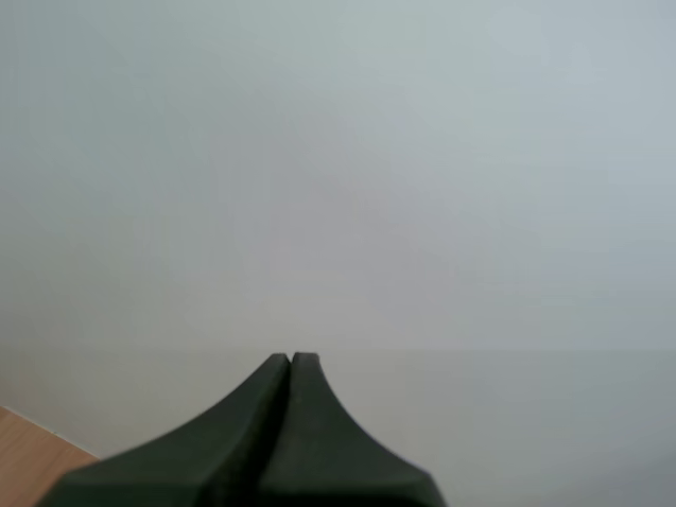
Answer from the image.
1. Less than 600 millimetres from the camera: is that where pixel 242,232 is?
Yes
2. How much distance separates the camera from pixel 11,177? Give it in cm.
37.3 centimetres
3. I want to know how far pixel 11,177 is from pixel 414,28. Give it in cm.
37.1 centimetres
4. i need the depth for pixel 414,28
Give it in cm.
26.3 centimetres
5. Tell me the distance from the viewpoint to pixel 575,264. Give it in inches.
12.2 inches
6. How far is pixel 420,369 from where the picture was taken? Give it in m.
0.380 metres
